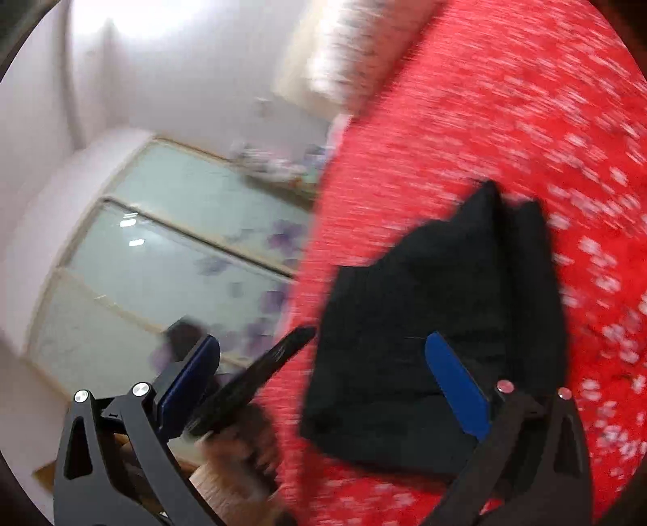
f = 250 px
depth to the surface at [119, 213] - 161.6 cm
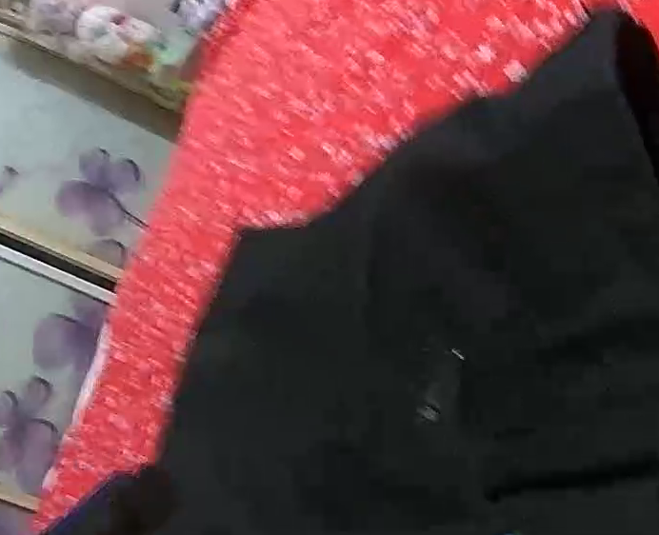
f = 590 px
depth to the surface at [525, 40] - 28.8 cm
